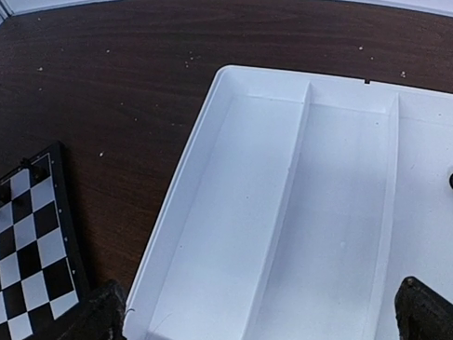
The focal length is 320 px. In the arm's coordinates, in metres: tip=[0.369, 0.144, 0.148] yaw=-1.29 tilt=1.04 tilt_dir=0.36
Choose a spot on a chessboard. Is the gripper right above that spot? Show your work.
Chessboard: pixel (19, 275)
Where the gripper would land: (288, 318)
Gap right in the picture: about -0.250 m
Gap up in the picture: about 0.013 m
Picture right, in the arm's axes = (cos(yaw), sin(yaw)) = (cos(-1.29), sin(-1.29)) = (0.277, -0.961)
Picture up, in the arm's axes = (-sin(yaw), cos(yaw)) = (0.961, 0.277)
Move = gap right * picture right + gap up * picture up = -0.250 * (0.277, -0.961) + 0.013 * (0.961, 0.277) = (-0.057, 0.244) m
New position = tip + move = (0.369, 0.144) + (-0.057, 0.244) = (0.312, 0.388) m
Length of the move = sqrt((-0.057)^2 + 0.244^2) = 0.251 m
Lined up (within 0.02 m)? 0.251 >= 0.02, so no
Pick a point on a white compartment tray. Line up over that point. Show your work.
White compartment tray: pixel (311, 197)
Where the gripper would land: (288, 318)
Gap right in the picture: about 0.023 m
Gap up in the picture: about 0.094 m
Picture right, in the arm's axes = (cos(yaw), sin(yaw)) = (cos(-1.29), sin(-1.29)) = (0.277, -0.961)
Picture up, in the arm's axes = (-sin(yaw), cos(yaw)) = (0.961, 0.277)
Move = gap right * picture right + gap up * picture up = 0.023 * (0.277, -0.961) + 0.094 * (0.961, 0.277) = (0.097, 0.004) m
New position = tip + move = (0.369, 0.144) + (0.097, 0.004) = (0.466, 0.148) m
Length of the move = sqrt(0.097^2 + 0.004^2) = 0.097 m
Lined up before the move (within 0.02 m)? 0.097 >= 0.02, so no
